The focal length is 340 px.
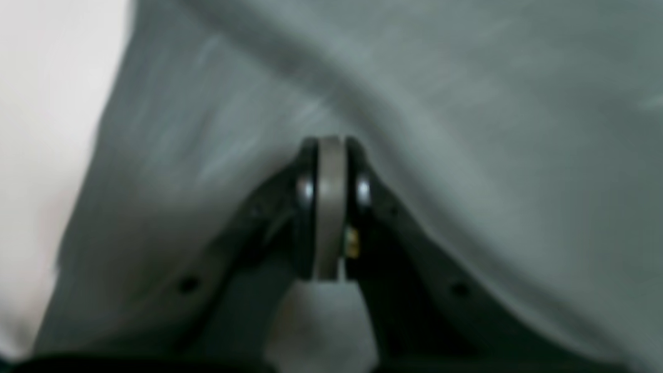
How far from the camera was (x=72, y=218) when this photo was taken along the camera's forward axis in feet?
0.534

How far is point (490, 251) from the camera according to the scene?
0.539 ft

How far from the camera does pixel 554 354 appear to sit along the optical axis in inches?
2.09

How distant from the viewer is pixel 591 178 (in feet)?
0.502

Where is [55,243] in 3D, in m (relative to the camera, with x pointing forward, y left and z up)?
(0.167, 0.139, -0.028)

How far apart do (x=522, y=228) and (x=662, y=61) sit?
0.287 feet

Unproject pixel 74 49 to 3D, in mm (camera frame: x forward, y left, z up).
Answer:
(140, 110, 58)

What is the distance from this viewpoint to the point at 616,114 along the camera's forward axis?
0.476 ft

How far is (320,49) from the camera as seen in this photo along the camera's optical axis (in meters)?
0.139

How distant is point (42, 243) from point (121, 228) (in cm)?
4.4

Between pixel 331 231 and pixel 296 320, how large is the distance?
98 millimetres

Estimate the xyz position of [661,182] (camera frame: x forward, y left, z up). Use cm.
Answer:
(15.3, -14.8, 0.2)

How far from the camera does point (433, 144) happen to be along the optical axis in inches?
5.89

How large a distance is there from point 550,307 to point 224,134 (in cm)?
17.9

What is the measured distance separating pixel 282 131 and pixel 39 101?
0.109 meters

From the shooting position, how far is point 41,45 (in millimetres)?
140

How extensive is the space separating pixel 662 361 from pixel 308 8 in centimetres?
24.9

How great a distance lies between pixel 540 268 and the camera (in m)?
0.166
